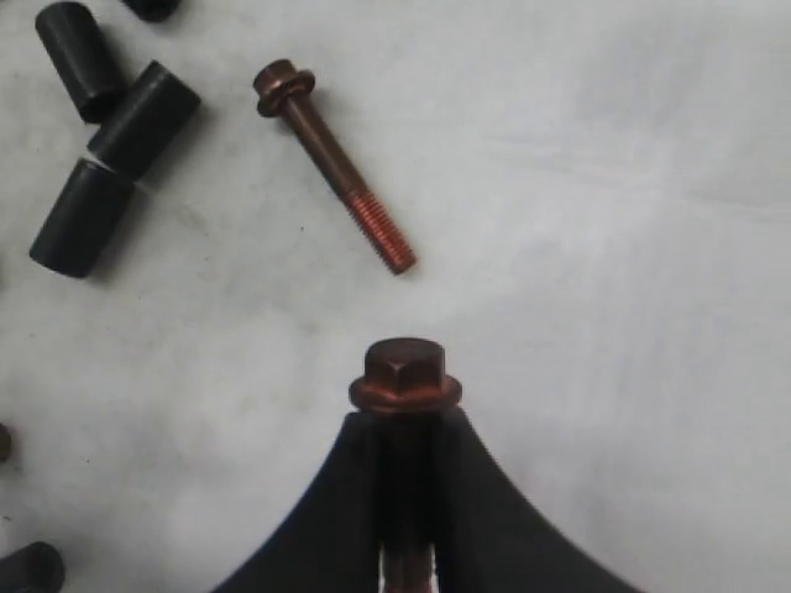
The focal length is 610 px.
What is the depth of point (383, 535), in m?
0.105
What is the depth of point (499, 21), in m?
0.185
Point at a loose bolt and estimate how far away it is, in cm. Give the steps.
Position in the image: (336, 162)
Edges: (269, 64), (378, 255)
Size in pixels = sqrt((378 - 269)^2 + (255 - 64)^2) = 220 px
Physical size: about 6.3 cm
Distance = focal length * physical size / size in pixels = 610 * 6.3 / 220 = 17.5 cm
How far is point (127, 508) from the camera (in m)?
0.189
